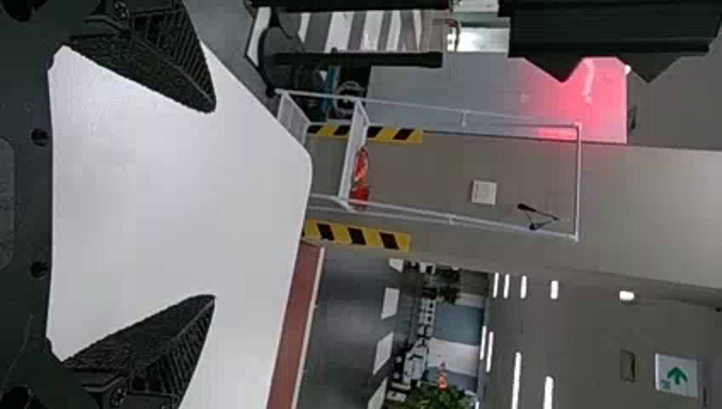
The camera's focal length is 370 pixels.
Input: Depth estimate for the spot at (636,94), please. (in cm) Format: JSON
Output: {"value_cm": 388.6}
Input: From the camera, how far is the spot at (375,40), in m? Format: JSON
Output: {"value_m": 3.719}
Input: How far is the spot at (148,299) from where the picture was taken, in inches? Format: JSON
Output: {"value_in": 11.1}
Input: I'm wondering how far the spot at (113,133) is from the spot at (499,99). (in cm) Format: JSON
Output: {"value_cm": 224.2}
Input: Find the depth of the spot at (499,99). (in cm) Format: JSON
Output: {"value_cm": 217.3}
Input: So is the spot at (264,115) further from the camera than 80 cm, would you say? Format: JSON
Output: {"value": false}
